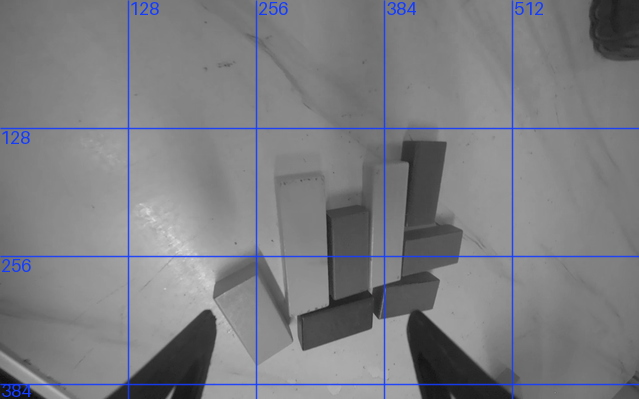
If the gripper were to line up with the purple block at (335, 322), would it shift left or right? right
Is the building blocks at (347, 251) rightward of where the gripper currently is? yes
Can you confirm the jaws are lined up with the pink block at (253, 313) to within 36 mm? no
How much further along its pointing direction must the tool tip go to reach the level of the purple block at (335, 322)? 48 mm
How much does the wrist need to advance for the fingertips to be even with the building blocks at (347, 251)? 61 mm
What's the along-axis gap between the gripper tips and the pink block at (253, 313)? 34 mm
